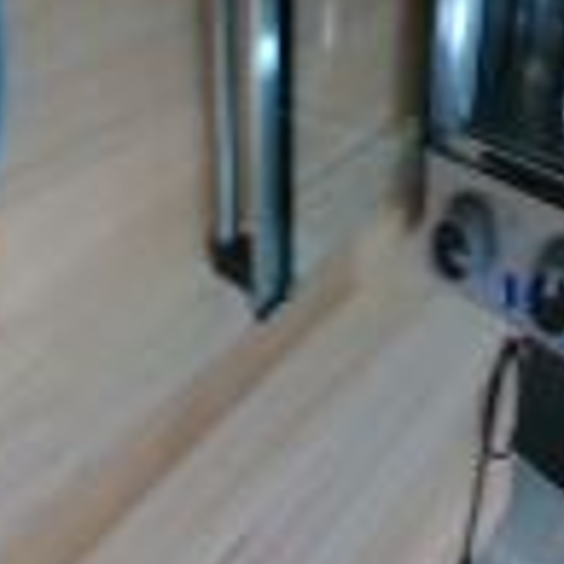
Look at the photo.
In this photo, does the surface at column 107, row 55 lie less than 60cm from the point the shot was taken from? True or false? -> True.
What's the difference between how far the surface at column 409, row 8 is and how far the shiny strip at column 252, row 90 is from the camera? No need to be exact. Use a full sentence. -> The surface at column 409, row 8 is more remote from the camera than the shiny strip at column 252, row 90 by 12cm.
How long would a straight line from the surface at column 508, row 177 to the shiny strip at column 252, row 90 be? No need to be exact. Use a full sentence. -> In the real scene, the surface at column 508, row 177 and the shiny strip at column 252, row 90 are separated by 19cm, point to point.
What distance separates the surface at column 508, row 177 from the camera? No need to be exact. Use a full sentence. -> The surface at column 508, row 177 sits 45cm from the camera.
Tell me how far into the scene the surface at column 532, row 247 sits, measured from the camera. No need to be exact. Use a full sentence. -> The z-distance from the camera to the surface at column 532, row 247 is 45cm.
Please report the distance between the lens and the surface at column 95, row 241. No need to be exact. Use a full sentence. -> The image puts the surface at column 95, row 241 at a depth of 33cm.
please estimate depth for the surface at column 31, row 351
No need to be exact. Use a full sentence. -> The surface at column 31, row 351 sits 33cm from the camera.
